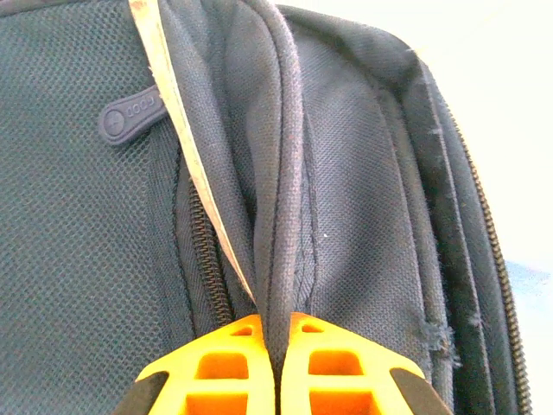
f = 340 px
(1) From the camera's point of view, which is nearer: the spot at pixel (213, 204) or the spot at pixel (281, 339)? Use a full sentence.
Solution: Between the spot at pixel (213, 204) and the spot at pixel (281, 339), the one more in the foreground is the spot at pixel (281, 339).
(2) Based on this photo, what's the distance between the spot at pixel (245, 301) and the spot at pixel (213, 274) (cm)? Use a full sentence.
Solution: The actual distance between the spot at pixel (245, 301) and the spot at pixel (213, 274) is close to 1.3 cm.
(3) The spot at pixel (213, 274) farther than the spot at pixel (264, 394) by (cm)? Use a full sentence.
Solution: Taking the spot at pixel (264, 394) as the reference, the spot at pixel (213, 274) is farther away by 4.5 cm.
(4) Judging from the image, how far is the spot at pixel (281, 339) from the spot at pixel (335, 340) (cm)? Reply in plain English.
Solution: Straight-line distance, the spot at pixel (281, 339) to the spot at pixel (335, 340): 1.2 cm.
